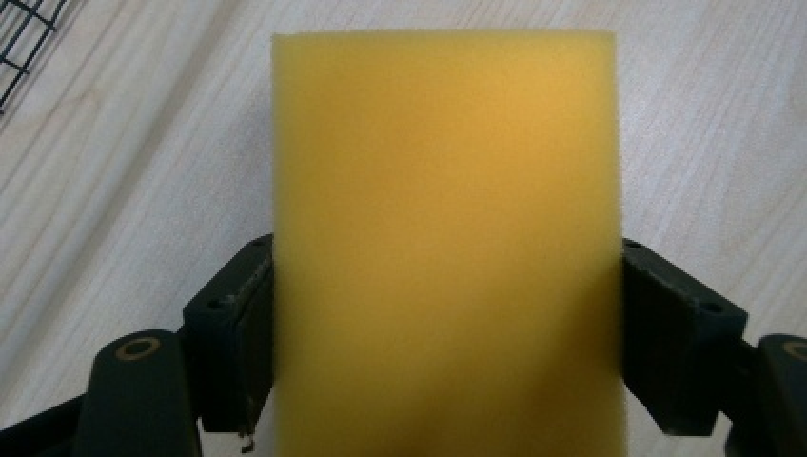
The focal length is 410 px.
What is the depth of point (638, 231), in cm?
11.4
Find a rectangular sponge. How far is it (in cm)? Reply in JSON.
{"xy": [446, 158], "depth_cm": 7.0}
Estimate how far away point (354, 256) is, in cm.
7.2
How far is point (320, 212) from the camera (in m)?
0.072
